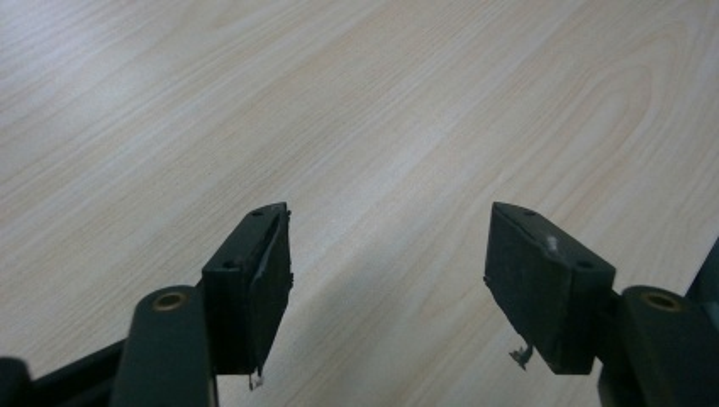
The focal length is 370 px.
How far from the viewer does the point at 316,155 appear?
0.165 metres

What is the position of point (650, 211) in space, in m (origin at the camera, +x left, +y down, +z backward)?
(-0.122, 0.003, -0.154)

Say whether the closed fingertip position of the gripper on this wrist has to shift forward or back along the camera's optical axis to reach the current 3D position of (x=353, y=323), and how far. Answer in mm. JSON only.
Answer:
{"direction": "forward", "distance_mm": 22}

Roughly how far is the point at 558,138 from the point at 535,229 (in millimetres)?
107

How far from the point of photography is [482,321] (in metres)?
0.136

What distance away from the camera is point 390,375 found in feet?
0.420

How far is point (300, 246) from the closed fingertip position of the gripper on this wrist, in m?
0.048

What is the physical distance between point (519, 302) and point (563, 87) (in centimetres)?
14.1

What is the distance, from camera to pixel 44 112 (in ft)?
0.578

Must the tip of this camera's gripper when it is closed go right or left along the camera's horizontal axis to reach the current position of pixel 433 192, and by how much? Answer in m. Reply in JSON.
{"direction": "right", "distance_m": 0.022}

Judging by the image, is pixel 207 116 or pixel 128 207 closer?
pixel 128 207

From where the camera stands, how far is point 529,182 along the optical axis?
160mm

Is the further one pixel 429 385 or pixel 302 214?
pixel 302 214

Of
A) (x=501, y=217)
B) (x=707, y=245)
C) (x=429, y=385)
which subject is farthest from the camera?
(x=707, y=245)

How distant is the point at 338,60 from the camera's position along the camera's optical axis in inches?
7.47

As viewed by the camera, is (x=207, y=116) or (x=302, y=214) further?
(x=207, y=116)

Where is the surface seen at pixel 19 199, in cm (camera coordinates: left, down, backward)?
(14.5, -0.2, -15.6)

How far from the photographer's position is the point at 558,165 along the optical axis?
0.535 feet

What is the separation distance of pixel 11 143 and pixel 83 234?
0.066 m

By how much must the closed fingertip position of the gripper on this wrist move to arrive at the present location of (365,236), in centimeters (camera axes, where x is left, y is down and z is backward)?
(0.7, 0.6, -3.6)

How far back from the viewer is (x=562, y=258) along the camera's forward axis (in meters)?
0.071

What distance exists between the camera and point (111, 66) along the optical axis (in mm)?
189

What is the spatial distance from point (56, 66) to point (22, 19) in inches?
1.83

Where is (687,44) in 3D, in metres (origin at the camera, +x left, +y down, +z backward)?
(-0.173, -0.084, -0.193)

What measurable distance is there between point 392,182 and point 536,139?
71 mm

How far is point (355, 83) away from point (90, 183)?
0.420 feet

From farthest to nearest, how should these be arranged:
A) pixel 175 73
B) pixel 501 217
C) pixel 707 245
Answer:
pixel 175 73 → pixel 707 245 → pixel 501 217
